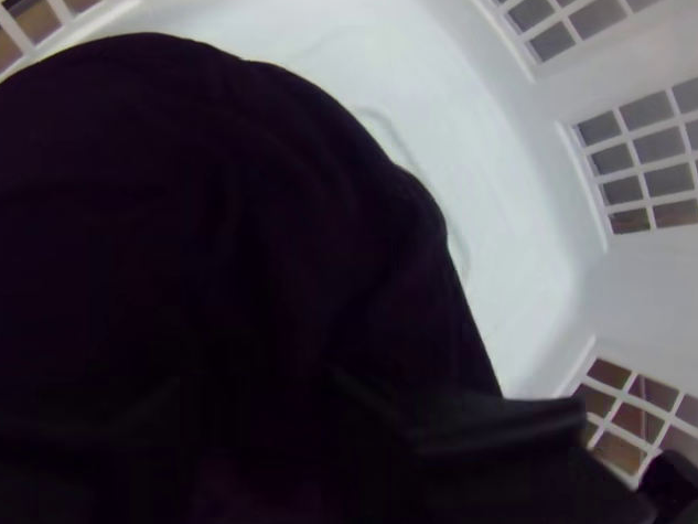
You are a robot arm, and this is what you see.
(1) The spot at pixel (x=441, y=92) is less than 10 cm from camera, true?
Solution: Nope.
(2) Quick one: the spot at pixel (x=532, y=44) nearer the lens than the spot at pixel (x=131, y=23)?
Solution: Nope.
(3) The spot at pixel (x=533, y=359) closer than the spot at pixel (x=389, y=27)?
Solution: Nope.
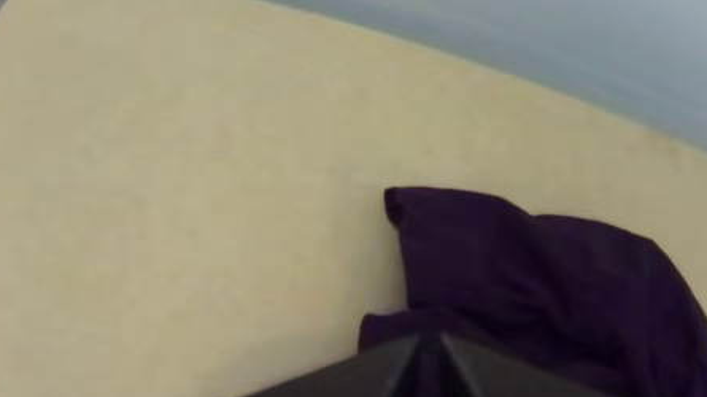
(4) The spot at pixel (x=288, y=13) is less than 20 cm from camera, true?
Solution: Nope.
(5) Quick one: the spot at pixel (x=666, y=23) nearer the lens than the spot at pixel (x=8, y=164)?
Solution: Nope.
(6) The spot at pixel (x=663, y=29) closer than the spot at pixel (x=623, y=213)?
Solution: Nope.
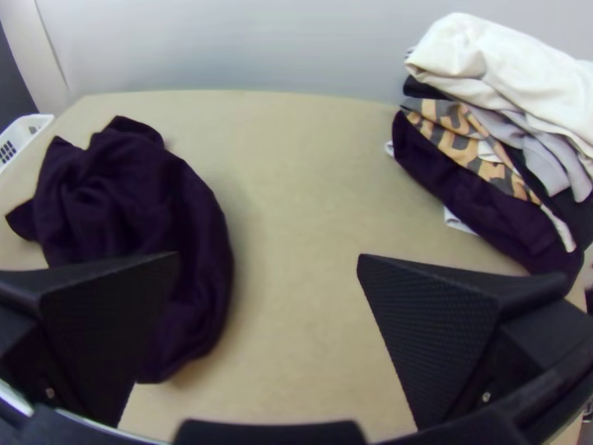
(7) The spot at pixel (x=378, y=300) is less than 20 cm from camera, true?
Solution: Yep.
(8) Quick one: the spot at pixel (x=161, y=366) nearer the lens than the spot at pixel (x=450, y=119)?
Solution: Yep.
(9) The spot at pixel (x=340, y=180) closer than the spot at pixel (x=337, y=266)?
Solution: Nope.
